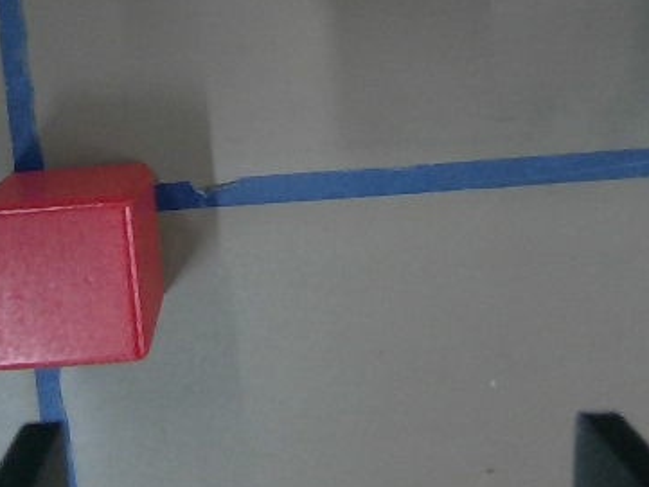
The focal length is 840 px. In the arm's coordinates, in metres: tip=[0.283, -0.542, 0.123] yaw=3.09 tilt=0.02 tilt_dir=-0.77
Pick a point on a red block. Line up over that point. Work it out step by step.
Red block: pixel (63, 250)
Where the gripper would land: (293, 265)
Gap right in the picture ≈ -0.066 m
Gap up in the picture ≈ 0.019 m
Picture right, in the arm's axes = (cos(yaw), sin(yaw)) = (cos(3.09), sin(3.09)) = (-0.999, 0.052)
Picture up, in the arm's axes = (-sin(yaw), cos(yaw)) = (-0.052, -0.999)
Move = gap right × picture right + gap up × picture up = -0.066 × (-0.999, 0.052) + 0.019 × (-0.052, -0.999) = (0.065, -0.022) m
New position = tip + move = (0.283, -0.542) + (0.065, -0.022) = (0.348, -0.564) m
Distance to move = √(0.065² + (-0.022)²) = 0.069 m
Lined up before moving (within 0.02 m)? 0.069 ≥ 0.02, so no
